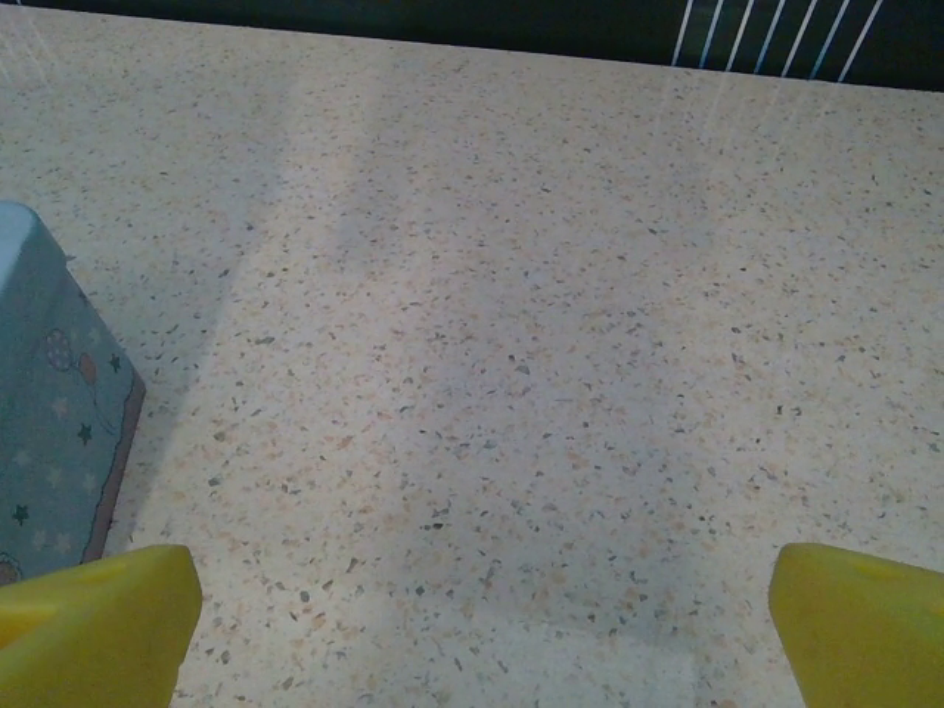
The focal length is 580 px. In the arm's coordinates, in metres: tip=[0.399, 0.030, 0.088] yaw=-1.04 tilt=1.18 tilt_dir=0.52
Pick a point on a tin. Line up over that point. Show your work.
Tin: pixel (52, 413)
Going straight down, the gripper lands at: (471, 685)
Offset right in the picture: about -0.114 m
Offset up in the picture: about 0.054 m
Picture right, in the arm's axes = (cos(yaw), sin(yaw)) = (cos(-1.04), sin(-1.04)) = (0.506, -0.862)
Picture up, in the arm's axes = (-sin(yaw), cos(yaw)) = (0.862, 0.506)
Move = offset right * picture right + offset up * picture up = -0.114 * (0.506, -0.862) + 0.054 * (0.862, 0.506) = (-0.011, 0.126) m
Target = tip + move = (0.399, 0.030) + (-0.011, 0.126) = (0.388, 0.156) m
Length of the move = sqrt((-0.011)^2 + 0.126^2) = 0.126 m
Lined up before the move (within 0.02 m)? 0.126 >= 0.02, so no
